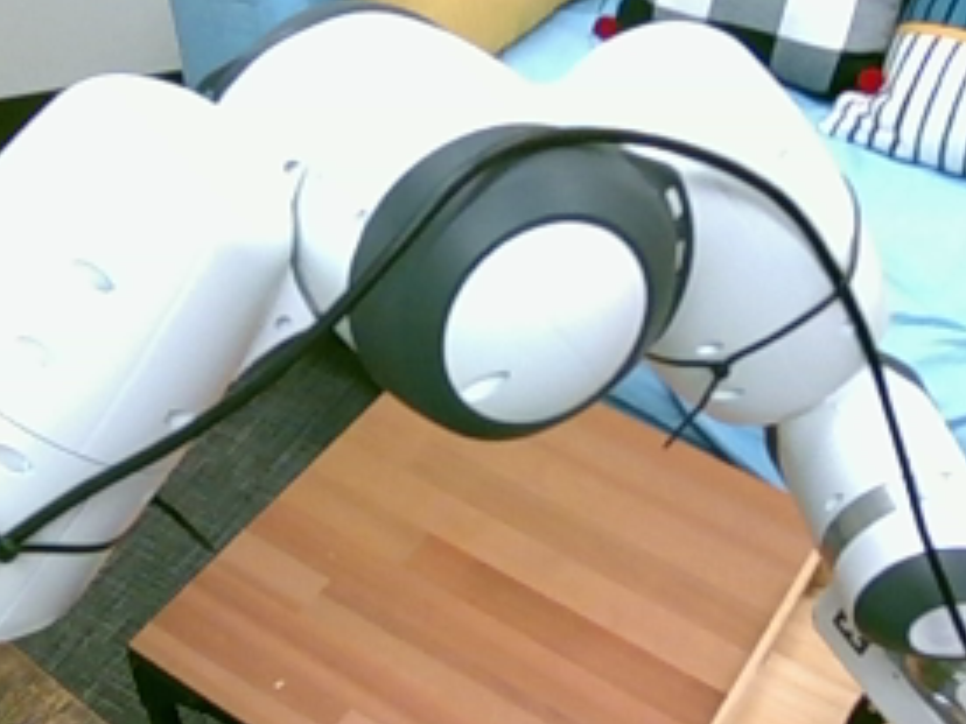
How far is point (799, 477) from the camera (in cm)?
80.2
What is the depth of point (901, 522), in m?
0.736
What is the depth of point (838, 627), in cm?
94.6
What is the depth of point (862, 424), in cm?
78.2
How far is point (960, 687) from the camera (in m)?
0.826
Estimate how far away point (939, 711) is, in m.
0.875
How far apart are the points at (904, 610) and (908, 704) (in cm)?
19.7
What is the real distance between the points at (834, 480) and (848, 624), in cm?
19.8
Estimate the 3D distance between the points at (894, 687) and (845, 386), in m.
0.401
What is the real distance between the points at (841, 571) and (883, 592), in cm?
3.5
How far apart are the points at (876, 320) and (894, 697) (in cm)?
42.4
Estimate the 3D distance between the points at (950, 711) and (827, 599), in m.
0.113
